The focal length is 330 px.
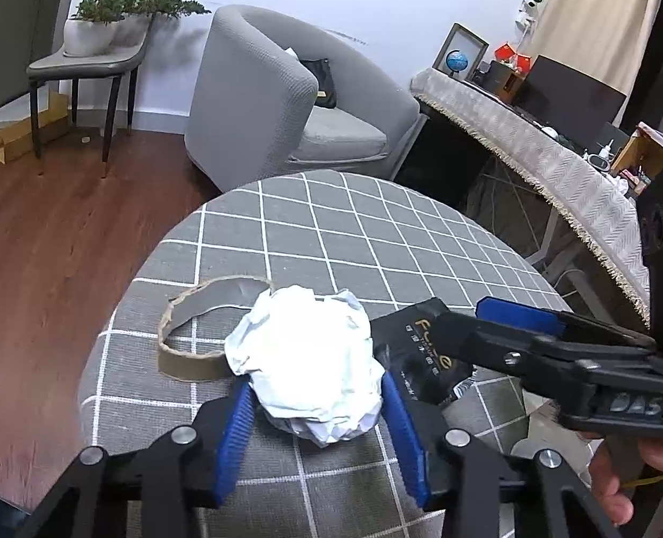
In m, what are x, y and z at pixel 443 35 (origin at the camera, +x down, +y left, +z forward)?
(-1.181, -0.569, 1.268)

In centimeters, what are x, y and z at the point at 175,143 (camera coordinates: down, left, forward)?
(-57.7, 69.4, 128.3)

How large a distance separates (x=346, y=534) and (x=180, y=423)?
79 millimetres

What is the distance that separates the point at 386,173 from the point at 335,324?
1506 mm

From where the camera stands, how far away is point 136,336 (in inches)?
4.87

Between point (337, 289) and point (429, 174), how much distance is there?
1534mm

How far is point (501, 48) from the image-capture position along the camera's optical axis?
1.30 metres

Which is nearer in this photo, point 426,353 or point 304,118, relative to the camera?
point 426,353

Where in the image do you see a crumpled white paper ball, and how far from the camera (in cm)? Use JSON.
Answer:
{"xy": [312, 364], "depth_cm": 9.7}

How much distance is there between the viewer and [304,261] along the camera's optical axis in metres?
0.20

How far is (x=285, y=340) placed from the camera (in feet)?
0.33

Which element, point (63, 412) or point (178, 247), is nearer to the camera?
point (178, 247)

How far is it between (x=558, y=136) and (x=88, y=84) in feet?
6.43

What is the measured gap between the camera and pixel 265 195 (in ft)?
0.79

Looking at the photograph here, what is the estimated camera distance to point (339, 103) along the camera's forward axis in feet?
3.94

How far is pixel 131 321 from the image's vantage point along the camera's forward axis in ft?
0.42

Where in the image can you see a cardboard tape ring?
(199,327)

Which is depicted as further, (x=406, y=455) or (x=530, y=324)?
(x=530, y=324)

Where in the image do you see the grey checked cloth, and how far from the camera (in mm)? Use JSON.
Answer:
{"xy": [349, 236], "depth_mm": 246}

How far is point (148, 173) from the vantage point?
1057mm
